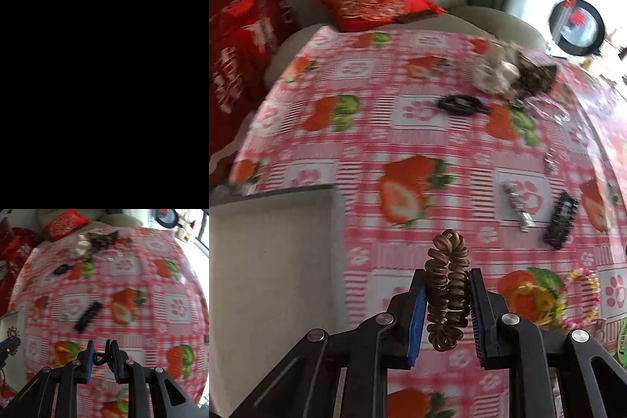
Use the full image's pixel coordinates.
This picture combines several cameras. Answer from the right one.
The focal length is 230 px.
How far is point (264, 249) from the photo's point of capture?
20.9 centimetres

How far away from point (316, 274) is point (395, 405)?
5.76 inches

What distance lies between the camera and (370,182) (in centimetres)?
24.7

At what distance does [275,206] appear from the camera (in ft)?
0.72

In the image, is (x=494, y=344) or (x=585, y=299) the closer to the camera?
(x=494, y=344)

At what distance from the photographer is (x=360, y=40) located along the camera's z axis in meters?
0.39

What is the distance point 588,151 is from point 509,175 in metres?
0.17

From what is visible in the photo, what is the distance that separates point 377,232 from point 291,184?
12.7 centimetres

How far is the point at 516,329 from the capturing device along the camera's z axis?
6.3 centimetres

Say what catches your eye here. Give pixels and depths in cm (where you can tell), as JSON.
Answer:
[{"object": "leopard-print scrunchie", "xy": [535, 73], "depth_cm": 30.3}, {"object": "black hair clip", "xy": [461, 105], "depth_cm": 28.7}, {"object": "table", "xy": [372, 138], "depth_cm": 27.2}, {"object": "brown spiral hair tie", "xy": [447, 289]}, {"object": "black beaded barrette", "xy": [561, 219], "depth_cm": 22.3}, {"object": "white scrunchie", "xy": [494, 71], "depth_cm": 29.4}]

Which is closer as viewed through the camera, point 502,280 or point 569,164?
point 502,280

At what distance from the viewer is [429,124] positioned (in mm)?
282

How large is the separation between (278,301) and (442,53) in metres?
0.47

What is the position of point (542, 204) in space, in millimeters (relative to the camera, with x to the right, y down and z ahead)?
(144, -6, 239)

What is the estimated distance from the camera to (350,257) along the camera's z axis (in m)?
0.21

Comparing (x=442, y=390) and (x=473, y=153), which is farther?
(x=473, y=153)

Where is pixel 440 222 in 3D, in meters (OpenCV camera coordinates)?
(0.023, 0.014, 0.229)

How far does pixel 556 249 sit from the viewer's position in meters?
0.22
